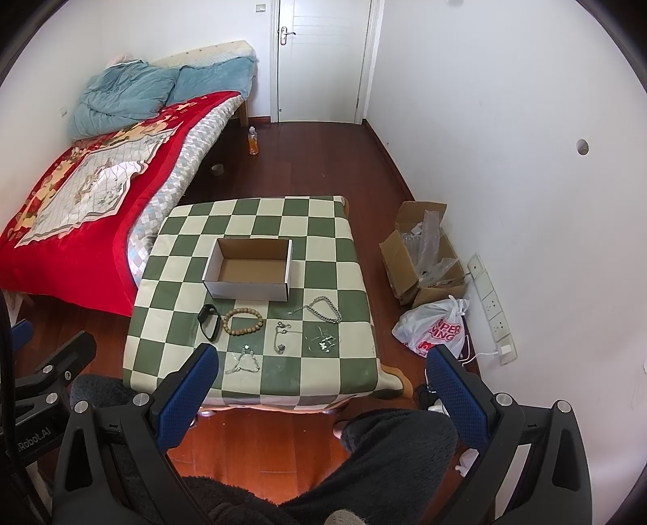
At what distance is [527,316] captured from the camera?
1.911ft

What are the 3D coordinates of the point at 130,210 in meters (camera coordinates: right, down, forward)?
(-0.619, -0.207, 0.612)

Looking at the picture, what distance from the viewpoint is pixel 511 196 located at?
62.7 cm

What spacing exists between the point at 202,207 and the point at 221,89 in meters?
1.57

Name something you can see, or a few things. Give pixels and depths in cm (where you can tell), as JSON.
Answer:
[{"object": "wooden bead bracelet", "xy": [244, 320]}, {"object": "open carton", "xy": [424, 258], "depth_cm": 106.6}, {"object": "black band", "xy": [209, 322]}, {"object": "green-and-cream checked table", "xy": [323, 376], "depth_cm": 45.0}, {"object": "thick silver chain", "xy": [323, 310]}, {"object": "empty white cardboard box", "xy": [210, 281], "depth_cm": 47.6}]

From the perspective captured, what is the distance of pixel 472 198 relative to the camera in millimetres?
853

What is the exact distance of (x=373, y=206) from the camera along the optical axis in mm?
1449

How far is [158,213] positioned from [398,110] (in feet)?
5.36

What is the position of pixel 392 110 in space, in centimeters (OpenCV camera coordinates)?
(53.4, -122.9, 152.2)

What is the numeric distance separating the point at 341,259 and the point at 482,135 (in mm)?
770

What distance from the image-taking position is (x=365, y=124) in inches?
85.82

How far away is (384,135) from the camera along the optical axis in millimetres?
1768

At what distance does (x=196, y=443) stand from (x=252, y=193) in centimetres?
135.3

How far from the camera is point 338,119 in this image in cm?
220.0

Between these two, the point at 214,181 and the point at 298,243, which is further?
the point at 214,181

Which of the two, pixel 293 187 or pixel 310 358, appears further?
pixel 293 187

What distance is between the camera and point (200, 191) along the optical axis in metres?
1.44

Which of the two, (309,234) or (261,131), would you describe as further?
(261,131)
